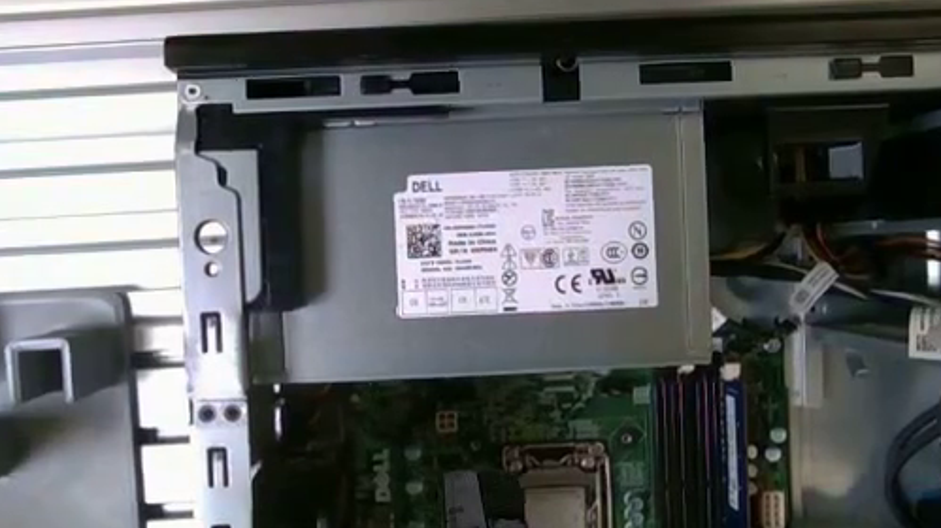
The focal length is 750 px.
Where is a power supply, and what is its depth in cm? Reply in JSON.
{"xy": [485, 253], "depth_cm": 22.4}
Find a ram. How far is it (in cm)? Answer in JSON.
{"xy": [734, 442], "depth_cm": 34.6}
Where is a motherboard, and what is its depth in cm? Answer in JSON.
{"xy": [383, 453], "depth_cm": 36.9}
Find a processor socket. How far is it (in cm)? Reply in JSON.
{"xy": [551, 495], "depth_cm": 36.5}
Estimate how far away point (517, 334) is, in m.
0.22
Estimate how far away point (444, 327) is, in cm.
22.4
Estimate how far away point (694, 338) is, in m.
0.23
